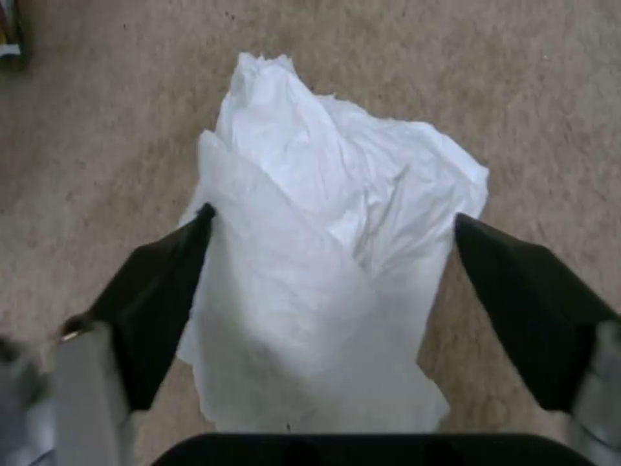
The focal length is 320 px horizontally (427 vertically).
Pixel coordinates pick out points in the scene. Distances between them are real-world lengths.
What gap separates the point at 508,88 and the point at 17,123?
10.43 inches

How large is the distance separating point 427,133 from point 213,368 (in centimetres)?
12.3

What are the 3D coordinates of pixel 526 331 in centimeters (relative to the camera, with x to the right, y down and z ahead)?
(6.0, 2.1, 8.7)

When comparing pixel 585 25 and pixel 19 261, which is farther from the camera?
pixel 585 25

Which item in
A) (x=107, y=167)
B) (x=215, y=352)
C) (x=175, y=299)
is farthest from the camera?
(x=107, y=167)

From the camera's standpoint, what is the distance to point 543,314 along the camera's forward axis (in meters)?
0.081

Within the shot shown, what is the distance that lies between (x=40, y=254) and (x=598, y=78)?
0.310 meters

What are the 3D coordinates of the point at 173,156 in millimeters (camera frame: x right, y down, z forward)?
(-70, -29, 161)

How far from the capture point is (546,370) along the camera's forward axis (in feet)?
0.264

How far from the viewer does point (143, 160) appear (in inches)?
6.26

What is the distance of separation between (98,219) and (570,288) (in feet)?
0.605

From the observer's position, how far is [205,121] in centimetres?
16.4

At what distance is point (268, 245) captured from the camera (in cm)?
12.1

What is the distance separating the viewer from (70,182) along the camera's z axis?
0.154 metres

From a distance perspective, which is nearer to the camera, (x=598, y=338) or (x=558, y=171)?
(x=598, y=338)

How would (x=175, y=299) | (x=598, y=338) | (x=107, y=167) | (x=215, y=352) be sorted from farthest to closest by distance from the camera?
(x=107, y=167) > (x=215, y=352) > (x=175, y=299) > (x=598, y=338)

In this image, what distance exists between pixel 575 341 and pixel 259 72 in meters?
0.130

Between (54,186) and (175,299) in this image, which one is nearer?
(175,299)

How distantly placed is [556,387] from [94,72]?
217 millimetres

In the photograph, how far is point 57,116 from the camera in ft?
0.527

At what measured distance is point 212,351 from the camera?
0.407ft

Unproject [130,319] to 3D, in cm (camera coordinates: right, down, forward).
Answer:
(-4.2, 1.5, 7.2)

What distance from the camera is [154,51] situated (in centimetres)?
17.1
